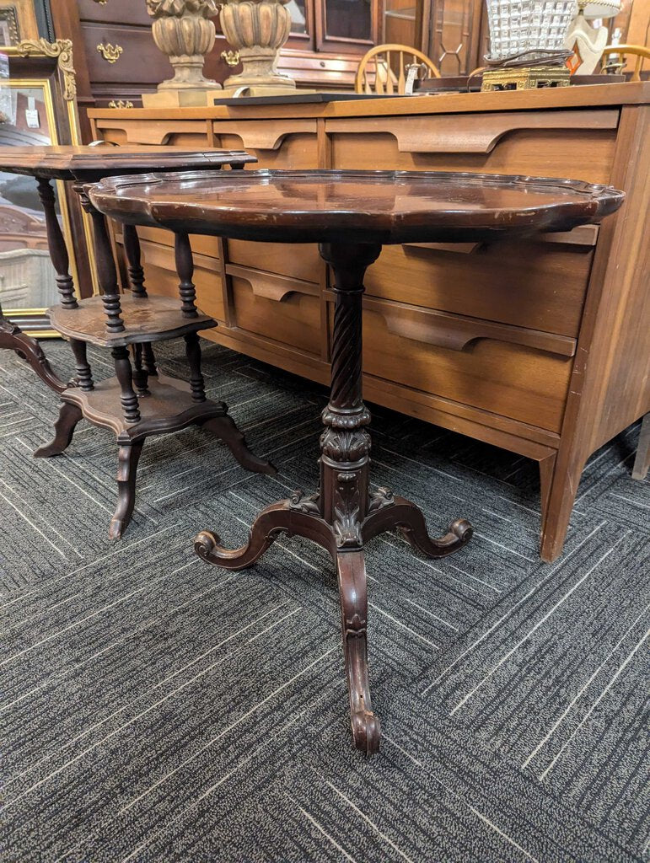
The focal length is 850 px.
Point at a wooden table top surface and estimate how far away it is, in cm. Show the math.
Position in the image: (353, 205)
Endpoints: (94, 201), (616, 205)
Span in pixels = sqrt((616 - 94)^2 + (205 - 201)^2) = 522 px
Physical span ≈ 61.8 cm
Distance from the camera = focal length * physical span / span in pixels = 850 * 61.8 / 522 = 100.6 cm
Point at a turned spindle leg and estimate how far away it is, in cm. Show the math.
Position in the image: (104, 265)
Endpoints: (82, 188), (118, 331)
Span in pixels = sqrt((118 - 82)^2 + (331 - 188)^2) = 147 px
Physical span ≈ 25.6 cm
Distance from the camera = focal length * physical span / span in pixels = 850 * 25.6 / 147 = 148.0 cm
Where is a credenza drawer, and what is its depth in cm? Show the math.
Position in the image: (483, 142)
Endpoints: (330, 140), (613, 142)
Span in pixels = sqrt((613 - 330)^2 + (142 - 140)^2) = 283 px
Physical span ≈ 43.4 cm
Distance from the camera = focal length * physical span / span in pixels = 850 * 43.4 / 283 = 130.4 cm
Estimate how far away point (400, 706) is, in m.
1.16
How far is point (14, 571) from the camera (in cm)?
141.1
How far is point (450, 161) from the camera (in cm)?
137.0
